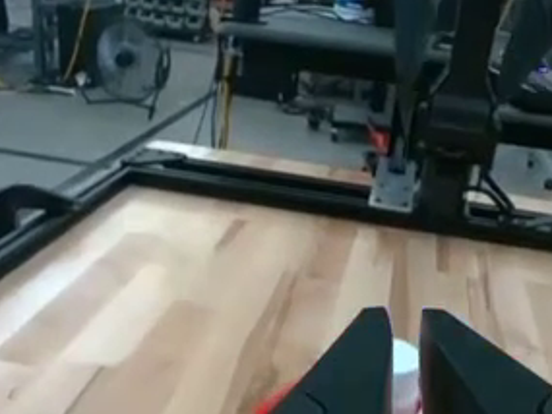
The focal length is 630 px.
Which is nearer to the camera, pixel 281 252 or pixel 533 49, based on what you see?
pixel 533 49

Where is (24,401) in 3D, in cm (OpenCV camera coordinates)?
(-15.5, 12.1, 40.5)

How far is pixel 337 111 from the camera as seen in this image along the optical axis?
148.11 inches

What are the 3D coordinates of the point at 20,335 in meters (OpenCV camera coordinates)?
(-0.182, 0.093, 0.471)

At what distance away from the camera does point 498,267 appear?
0.626 m

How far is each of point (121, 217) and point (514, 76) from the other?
0.502 m

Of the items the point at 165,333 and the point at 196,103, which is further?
the point at 196,103

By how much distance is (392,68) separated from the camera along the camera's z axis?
3.496 ft

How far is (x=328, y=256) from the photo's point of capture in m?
0.623

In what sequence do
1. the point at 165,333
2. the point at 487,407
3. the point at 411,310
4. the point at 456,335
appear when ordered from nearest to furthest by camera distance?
the point at 487,407 < the point at 456,335 < the point at 165,333 < the point at 411,310

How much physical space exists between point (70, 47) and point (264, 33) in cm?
362.3

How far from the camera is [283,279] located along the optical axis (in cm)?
57.4

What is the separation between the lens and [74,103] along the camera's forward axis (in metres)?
4.318

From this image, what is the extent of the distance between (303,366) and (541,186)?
9.810 feet

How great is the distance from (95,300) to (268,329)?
0.461 ft

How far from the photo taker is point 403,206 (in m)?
0.714

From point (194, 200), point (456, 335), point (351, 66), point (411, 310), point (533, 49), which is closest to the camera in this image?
point (456, 335)

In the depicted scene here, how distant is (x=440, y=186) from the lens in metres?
0.689

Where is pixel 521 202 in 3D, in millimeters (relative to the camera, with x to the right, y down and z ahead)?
(324, -7, 793)

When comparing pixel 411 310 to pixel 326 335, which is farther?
pixel 411 310

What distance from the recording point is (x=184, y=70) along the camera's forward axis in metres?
4.708

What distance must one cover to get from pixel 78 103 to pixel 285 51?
11.489ft

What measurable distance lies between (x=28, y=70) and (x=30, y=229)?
4.300 meters
